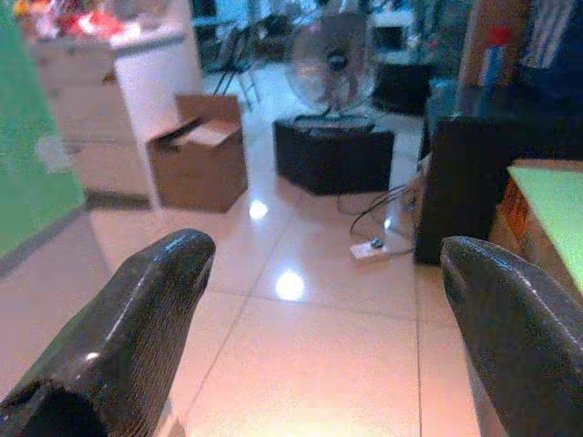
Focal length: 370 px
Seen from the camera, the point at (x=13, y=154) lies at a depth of 424 millimeters.
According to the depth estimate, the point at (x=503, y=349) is 73 millimeters from the camera.
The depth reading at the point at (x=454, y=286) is 95 millimeters.
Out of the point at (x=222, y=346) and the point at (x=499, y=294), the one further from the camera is the point at (x=222, y=346).
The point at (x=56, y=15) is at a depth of 1373 millimeters.
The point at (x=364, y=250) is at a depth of 1291 millimeters.
